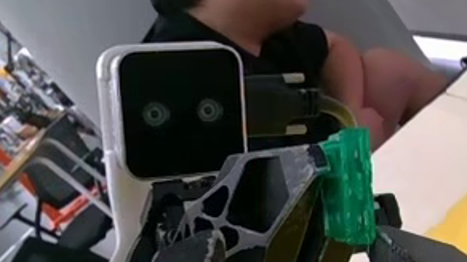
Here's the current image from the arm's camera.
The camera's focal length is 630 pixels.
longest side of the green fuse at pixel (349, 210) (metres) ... 0.02
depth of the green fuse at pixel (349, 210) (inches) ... 4
